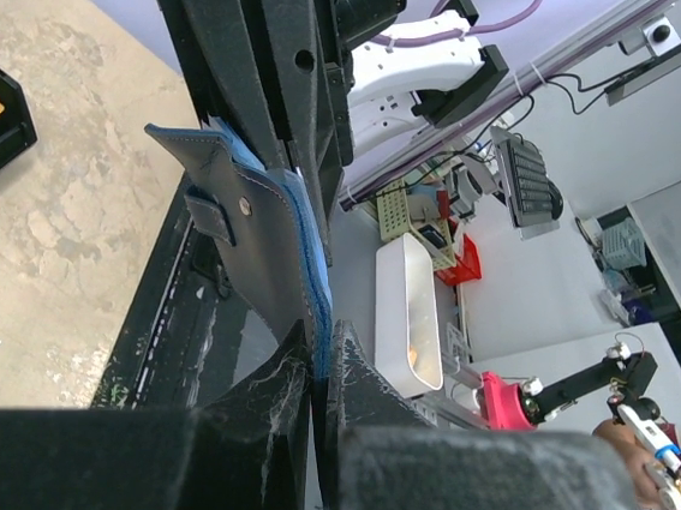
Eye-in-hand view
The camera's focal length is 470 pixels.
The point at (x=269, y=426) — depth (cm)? 6.8 centimetres.
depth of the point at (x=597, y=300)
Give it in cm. 269.4 centimetres.
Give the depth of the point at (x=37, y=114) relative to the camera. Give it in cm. 55.6 centimetres.
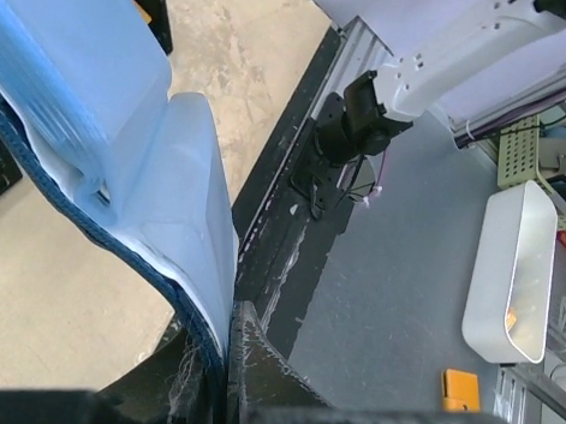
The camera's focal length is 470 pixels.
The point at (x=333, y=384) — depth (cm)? 58.2 centimetres.
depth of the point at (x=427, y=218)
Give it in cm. 80.2 centimetres.
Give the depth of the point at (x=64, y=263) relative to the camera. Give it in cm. 44.2 centimetres.
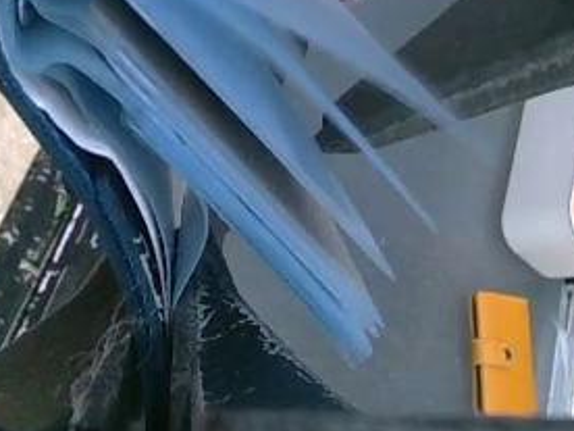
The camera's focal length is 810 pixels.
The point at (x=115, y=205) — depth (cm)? 9.4 centimetres.
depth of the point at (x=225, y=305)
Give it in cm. 10.6 centimetres.
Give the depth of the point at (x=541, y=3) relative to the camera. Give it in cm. 15.1 centimetres.
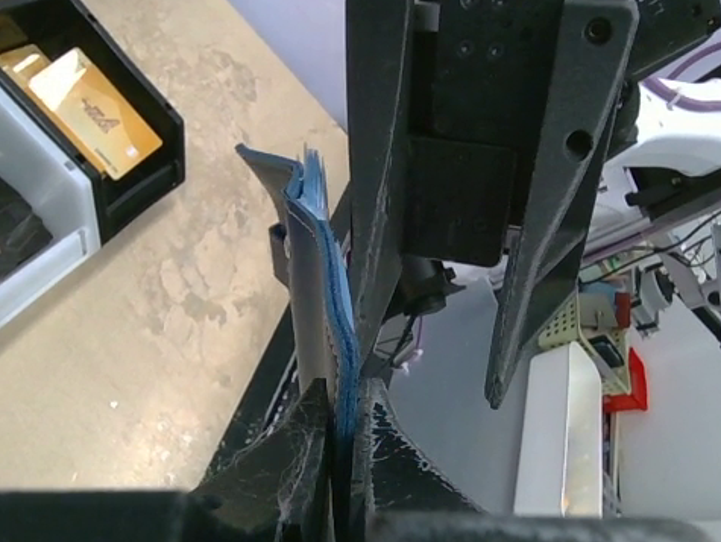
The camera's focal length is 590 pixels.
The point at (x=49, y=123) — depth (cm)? 43.3 centimetres.
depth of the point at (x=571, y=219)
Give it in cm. 20.4 centimetres.
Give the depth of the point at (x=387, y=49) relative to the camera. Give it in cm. 18.7 centimetres.
